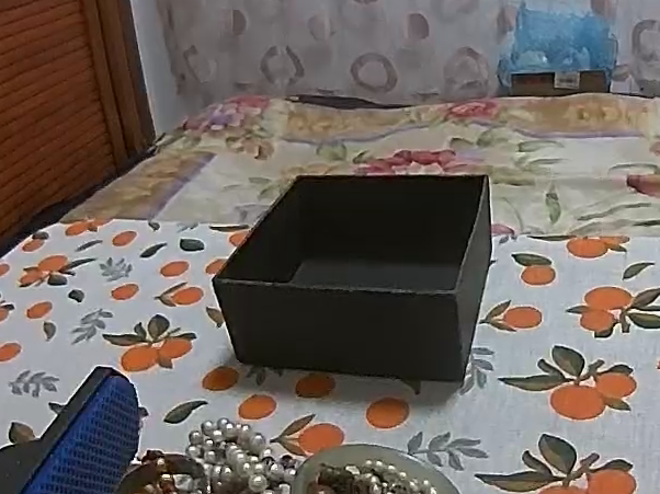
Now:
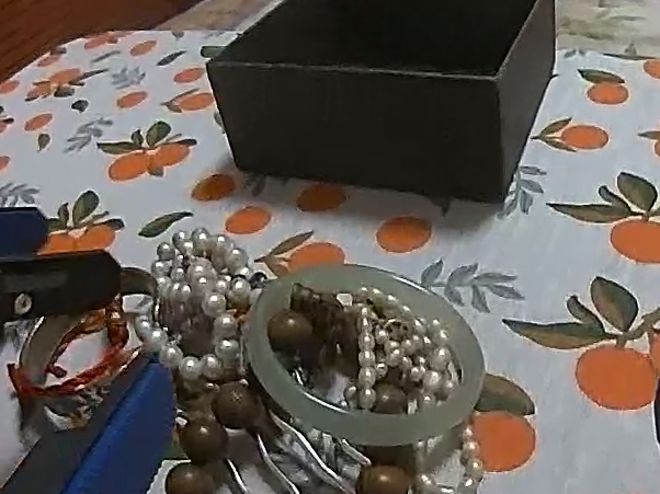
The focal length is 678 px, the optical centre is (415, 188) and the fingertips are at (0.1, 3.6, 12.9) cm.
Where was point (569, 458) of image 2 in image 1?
out of view
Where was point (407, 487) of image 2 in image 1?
out of view
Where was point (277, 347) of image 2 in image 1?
out of view
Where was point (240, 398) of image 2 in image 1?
out of view
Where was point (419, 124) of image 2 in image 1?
[393, 329]
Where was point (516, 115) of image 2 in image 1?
[467, 307]
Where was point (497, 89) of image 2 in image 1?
[455, 298]
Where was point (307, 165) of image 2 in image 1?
[299, 359]
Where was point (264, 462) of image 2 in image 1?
out of view
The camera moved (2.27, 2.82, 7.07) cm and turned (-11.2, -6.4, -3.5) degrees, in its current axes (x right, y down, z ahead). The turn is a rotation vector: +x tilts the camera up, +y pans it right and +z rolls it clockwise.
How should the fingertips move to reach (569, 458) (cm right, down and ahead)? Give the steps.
Same point in image 1: out of view, so can't triangulate
Depth by eye: about 17.5 cm
Right of the camera: about 4.3 cm
Down from the camera: about 7.5 cm
From the fingertips = (right, down, depth) - fingertips = (4.3, 7.5, 17.5) - (0.1, 3.6, 12.9) = (4.2, 3.9, 4.6) cm
Between the fingers? no
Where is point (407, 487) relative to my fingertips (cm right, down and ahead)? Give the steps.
Same point in image 1: out of view, so can't triangulate
Depth by eye: about 16.5 cm
Right of the camera: about -0.2 cm
Down from the camera: about 7.9 cm
From the fingertips = (right, down, depth) - fingertips = (-0.2, 7.9, 16.5) - (0.1, 3.6, 12.9) = (-0.3, 4.3, 3.6) cm
Between the fingers? no
